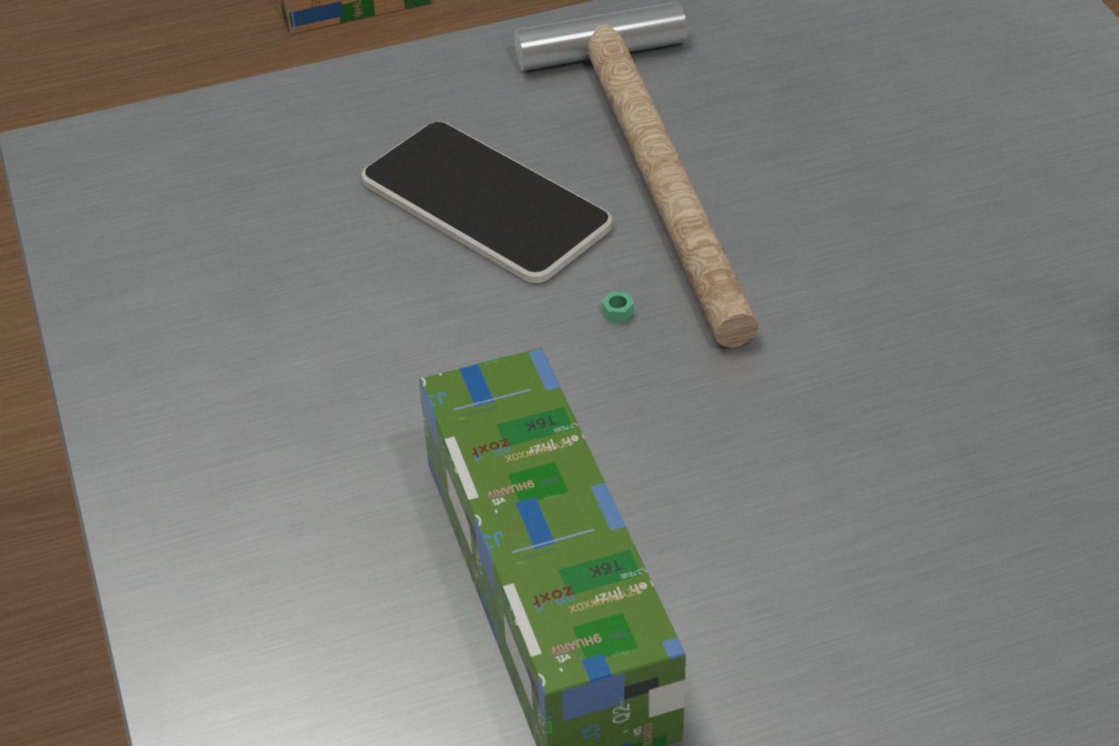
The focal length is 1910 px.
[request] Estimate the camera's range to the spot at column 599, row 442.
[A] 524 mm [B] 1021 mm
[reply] B
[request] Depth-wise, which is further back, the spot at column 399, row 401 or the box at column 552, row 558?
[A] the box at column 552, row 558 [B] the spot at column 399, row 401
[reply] B
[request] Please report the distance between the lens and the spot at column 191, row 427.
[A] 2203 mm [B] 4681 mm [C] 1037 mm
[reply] C
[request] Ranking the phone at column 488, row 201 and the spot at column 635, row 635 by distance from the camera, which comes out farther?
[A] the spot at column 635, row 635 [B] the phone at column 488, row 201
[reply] B
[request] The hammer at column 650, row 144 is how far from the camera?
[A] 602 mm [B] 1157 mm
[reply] B
